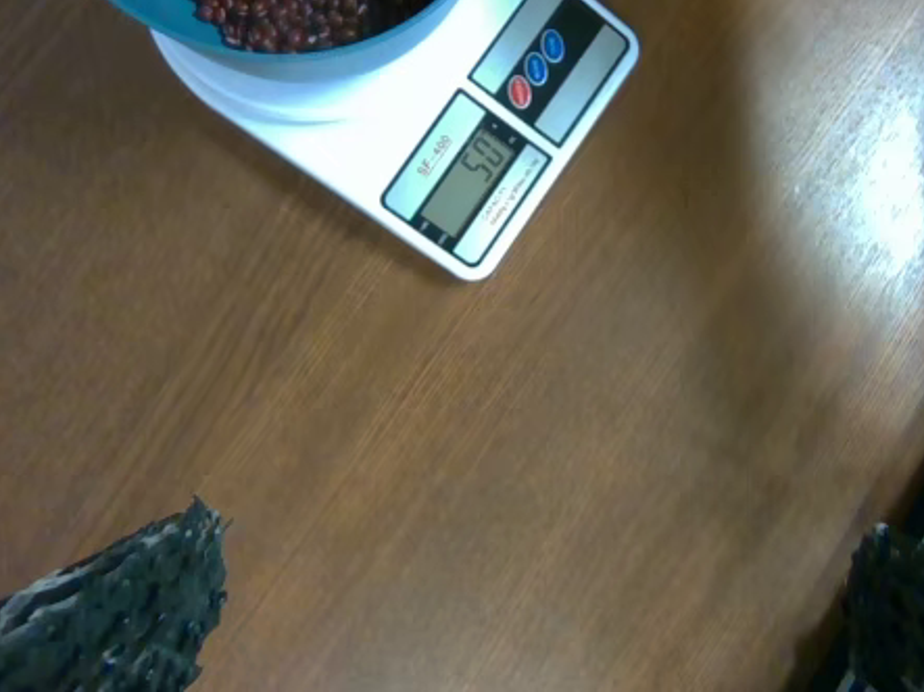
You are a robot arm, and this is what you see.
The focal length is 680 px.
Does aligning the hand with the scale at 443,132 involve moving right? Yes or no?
no
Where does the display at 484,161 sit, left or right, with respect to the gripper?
left
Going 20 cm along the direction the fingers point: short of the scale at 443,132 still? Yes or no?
yes
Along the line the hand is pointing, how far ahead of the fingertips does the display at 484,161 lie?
about 25.4 cm
